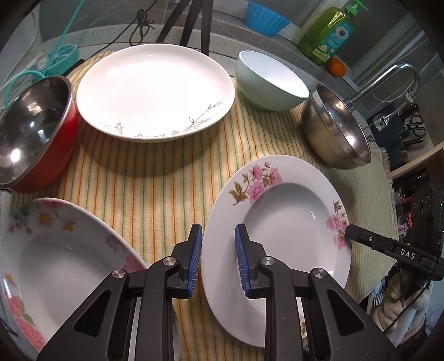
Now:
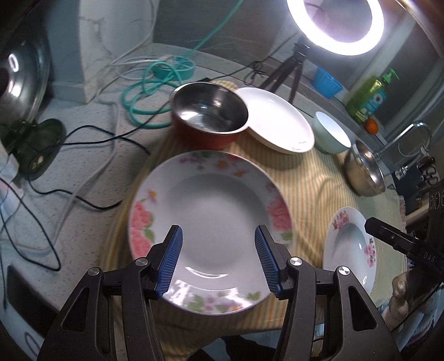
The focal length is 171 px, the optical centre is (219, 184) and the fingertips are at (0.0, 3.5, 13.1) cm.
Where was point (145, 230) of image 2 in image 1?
[23, 315]
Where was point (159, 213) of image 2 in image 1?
[23, 295]
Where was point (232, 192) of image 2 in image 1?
[74, 251]
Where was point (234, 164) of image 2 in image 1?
[57, 214]
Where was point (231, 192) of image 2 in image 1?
[74, 252]
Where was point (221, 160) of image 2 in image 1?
[42, 212]
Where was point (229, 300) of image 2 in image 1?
out of view
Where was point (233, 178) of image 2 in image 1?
[65, 234]
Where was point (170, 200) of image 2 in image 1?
[25, 278]
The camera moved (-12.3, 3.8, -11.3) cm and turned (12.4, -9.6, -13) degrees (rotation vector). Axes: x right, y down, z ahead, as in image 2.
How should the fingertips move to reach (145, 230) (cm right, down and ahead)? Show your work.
In image 1: (23, 315)
Lens distortion: too large to triangulate
Estimated depth ≈ 14.9 cm
Right of the camera ≈ -7.0 cm
Down from the camera ≈ 4.4 cm
Offset = (right, down, depth) − fingertips = (-7.0, 4.4, 14.9) − (0.0, 3.5, 13.1) = (-7.0, 0.9, 1.8) cm
Is that point where the fingertips would close? no
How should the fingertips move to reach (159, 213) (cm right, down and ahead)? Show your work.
In image 1: (23, 295)
Lens distortion: too large to triangulate
Estimated depth ≈ 16.7 cm
Right of the camera ≈ -6.2 cm
Down from the camera ≈ 2.9 cm
Offset = (right, down, depth) − fingertips = (-6.2, 2.9, 16.7) − (0.0, 3.5, 13.1) = (-6.2, -0.6, 3.6) cm
Is that point where the fingertips would close? no
